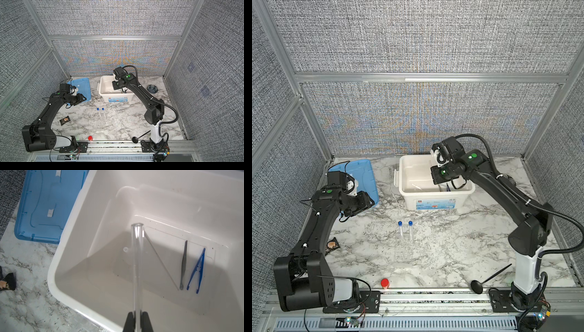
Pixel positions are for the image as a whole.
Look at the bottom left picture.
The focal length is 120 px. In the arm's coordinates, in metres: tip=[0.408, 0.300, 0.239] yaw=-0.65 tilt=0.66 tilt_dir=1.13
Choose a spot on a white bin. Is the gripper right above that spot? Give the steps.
White bin: at (78, 213)
Going straight down, the gripper lands at: (150, 287)
Gap right in the image ≈ -0.098 m
Gap up in the image ≈ 0.120 m
Image right, in the arm's axes = (cos(yaw), sin(yaw)) = (cos(-0.65), sin(-0.65)) = (0.796, -0.605)
Image up, in the arm's axes = (-sin(yaw), cos(yaw)) = (0.605, 0.796)
Move = gap right × image right + gap up × image up = -0.098 × (0.796, -0.605) + 0.120 × (0.605, 0.796) = (-0.005, 0.155) m
Target = tip + move = (0.408, 0.300) + (-0.005, 0.155) = (0.403, 0.455) m
Length of the move = √((-0.005)² + 0.155²) = 0.155 m
Lined up (within 0.02 m)? 0.155 ≥ 0.02, so no
